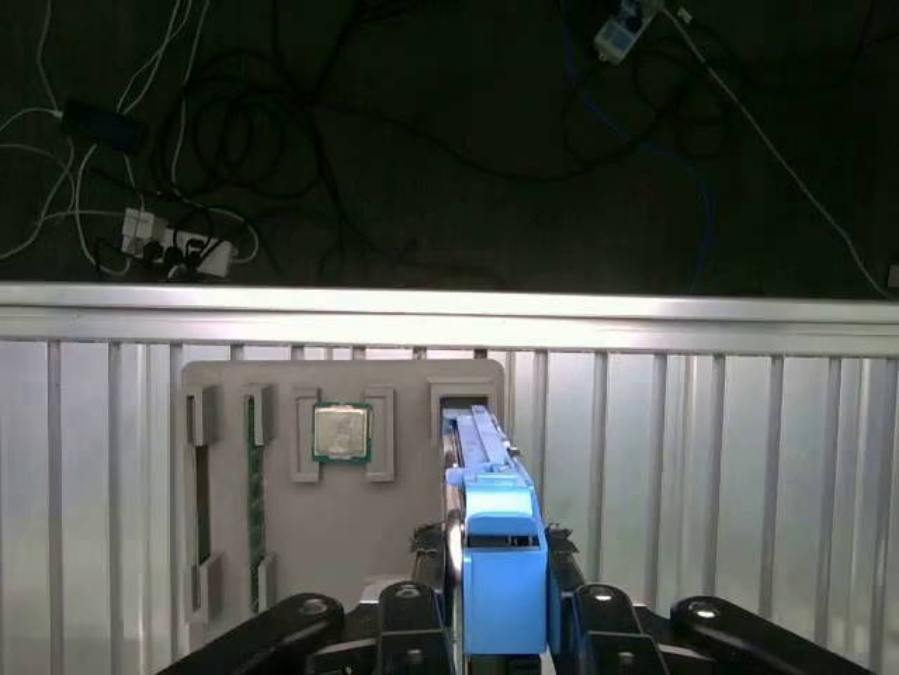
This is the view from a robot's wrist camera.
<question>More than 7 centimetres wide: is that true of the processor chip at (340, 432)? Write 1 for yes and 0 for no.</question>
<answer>0</answer>
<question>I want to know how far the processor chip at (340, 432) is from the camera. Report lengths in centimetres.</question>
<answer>~34.1 centimetres</answer>
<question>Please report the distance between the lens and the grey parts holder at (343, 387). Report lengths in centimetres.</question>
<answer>~35.0 centimetres</answer>
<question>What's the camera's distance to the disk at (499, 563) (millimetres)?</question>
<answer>~133 millimetres</answer>
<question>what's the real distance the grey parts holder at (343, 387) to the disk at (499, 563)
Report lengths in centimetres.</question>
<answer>~23.2 centimetres</answer>
